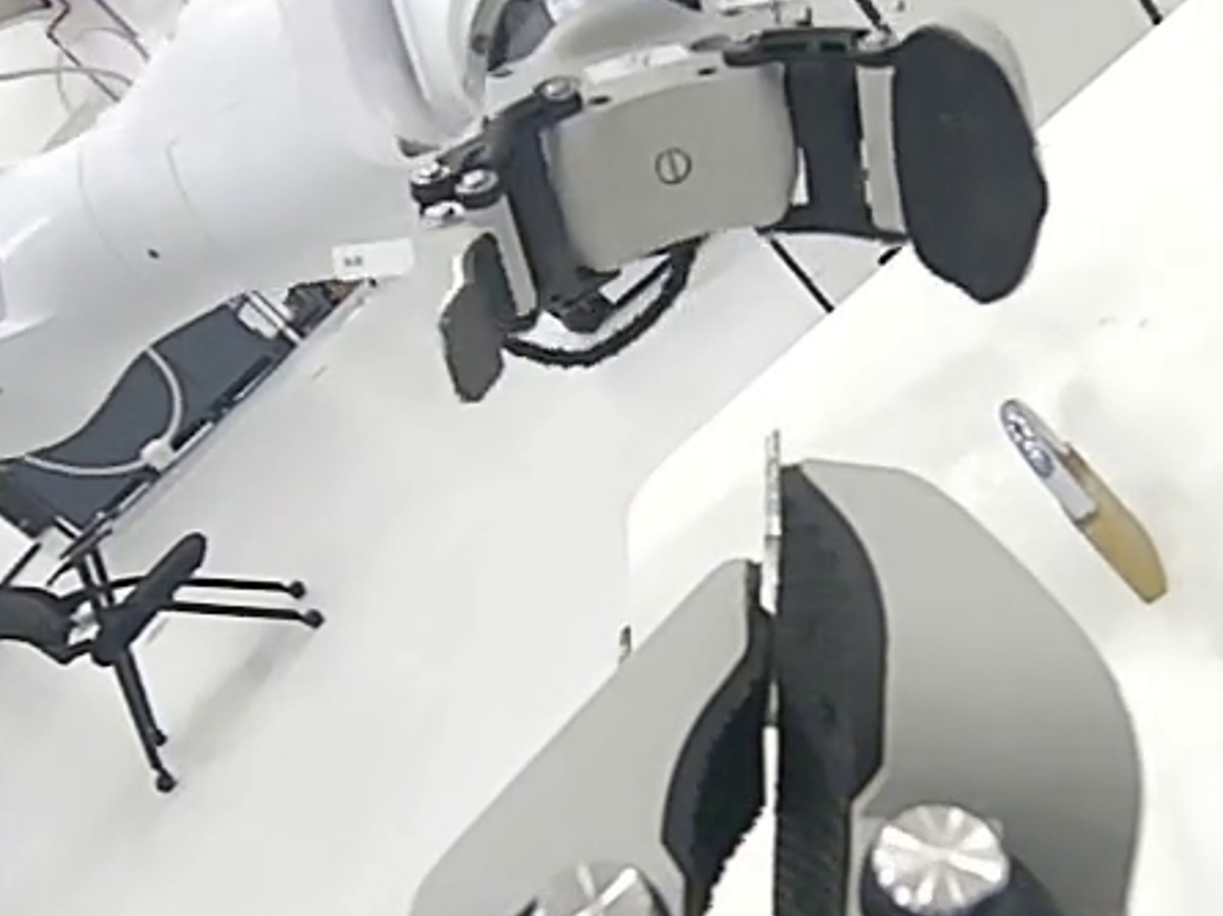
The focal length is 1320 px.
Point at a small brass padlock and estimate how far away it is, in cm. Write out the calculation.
Position in the image: (1092, 503)
Endpoints: (1005, 401), (1165, 593)
Span in pixels = sqrt((1165 - 1005)**2 + (593 - 401)**2) = 250 px
True span ~ 6.9 cm
Depth = focal length * true span / span in pixels = 1320 * 6.9 / 250 = 36.4 cm
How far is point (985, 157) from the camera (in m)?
0.264
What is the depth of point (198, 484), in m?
5.215
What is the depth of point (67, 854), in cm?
375.0
